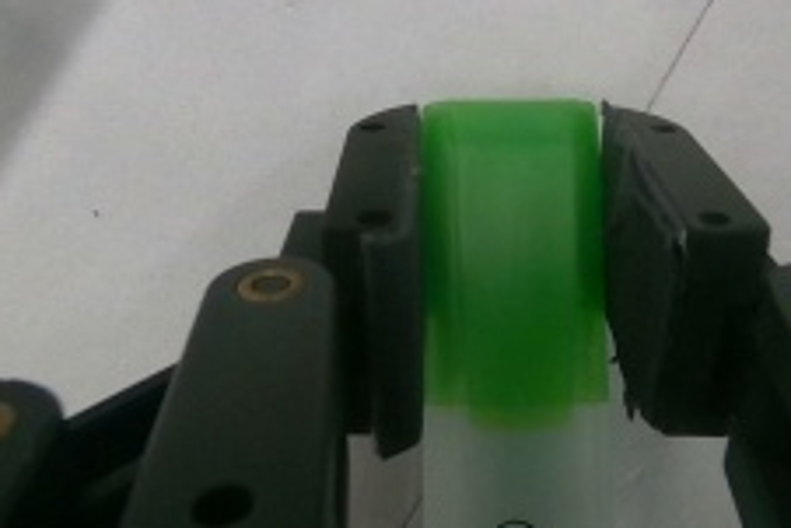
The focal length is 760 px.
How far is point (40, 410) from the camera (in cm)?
6.3
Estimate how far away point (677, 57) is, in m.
0.113
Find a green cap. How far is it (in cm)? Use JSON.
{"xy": [512, 169], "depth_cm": 9.0}
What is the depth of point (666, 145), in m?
0.090
